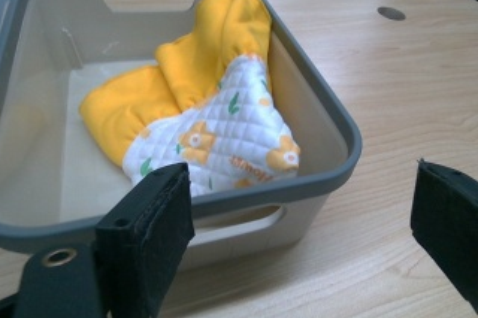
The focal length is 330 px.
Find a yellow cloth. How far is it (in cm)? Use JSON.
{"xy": [156, 91], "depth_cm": 26.8}
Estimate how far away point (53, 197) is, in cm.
22.2
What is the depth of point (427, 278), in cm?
23.4
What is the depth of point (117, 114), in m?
0.246
